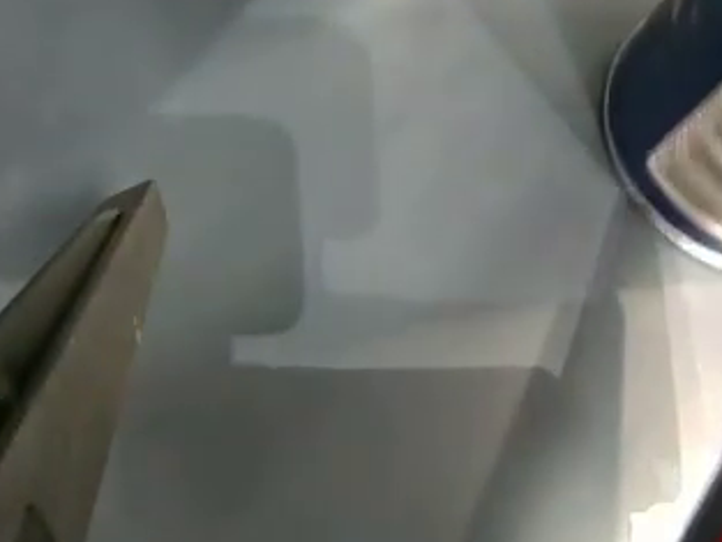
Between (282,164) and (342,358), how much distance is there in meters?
0.044

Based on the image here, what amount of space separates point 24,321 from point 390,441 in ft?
0.247

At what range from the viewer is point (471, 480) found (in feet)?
0.476

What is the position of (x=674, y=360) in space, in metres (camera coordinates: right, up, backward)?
(0.064, -0.019, -0.151)

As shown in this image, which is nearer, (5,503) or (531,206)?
(5,503)

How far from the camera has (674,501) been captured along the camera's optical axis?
144 mm

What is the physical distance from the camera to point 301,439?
5.81 inches

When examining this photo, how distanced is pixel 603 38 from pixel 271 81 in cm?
7.7

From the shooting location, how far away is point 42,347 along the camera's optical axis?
94mm

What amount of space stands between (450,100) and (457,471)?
79 mm

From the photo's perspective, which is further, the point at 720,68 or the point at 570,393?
the point at 570,393

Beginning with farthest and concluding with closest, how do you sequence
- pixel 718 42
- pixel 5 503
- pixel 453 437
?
pixel 453 437, pixel 718 42, pixel 5 503

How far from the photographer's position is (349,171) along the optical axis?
0.162m

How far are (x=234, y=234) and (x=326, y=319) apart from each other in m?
0.026

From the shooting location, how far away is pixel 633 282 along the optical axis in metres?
0.156

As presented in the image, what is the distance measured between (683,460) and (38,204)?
14.1cm

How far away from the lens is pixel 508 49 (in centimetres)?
17.0

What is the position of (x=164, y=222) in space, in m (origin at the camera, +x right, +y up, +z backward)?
(-0.033, 0.008, -0.130)

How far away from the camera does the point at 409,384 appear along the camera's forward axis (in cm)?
15.0

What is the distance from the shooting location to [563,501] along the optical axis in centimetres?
14.4

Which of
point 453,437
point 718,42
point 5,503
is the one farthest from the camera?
point 453,437

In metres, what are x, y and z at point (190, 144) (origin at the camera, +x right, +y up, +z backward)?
(-0.036, 0.027, -0.163)

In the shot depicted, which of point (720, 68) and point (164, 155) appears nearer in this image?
point (720, 68)
